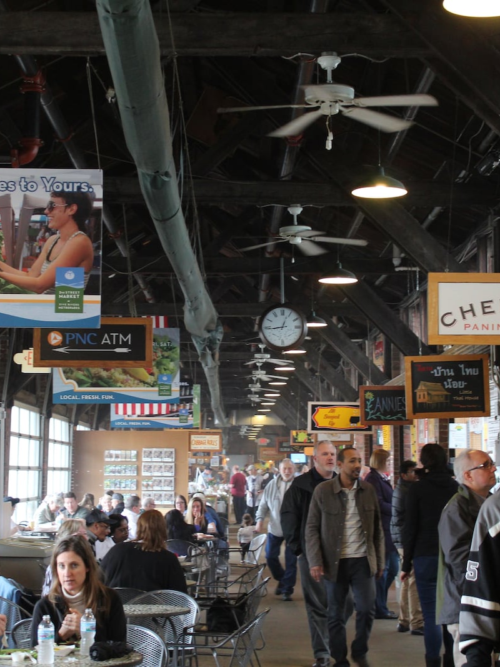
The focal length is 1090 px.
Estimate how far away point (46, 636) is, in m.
5.41
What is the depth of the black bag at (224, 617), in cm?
824.2
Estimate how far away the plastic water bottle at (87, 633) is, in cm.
570.3
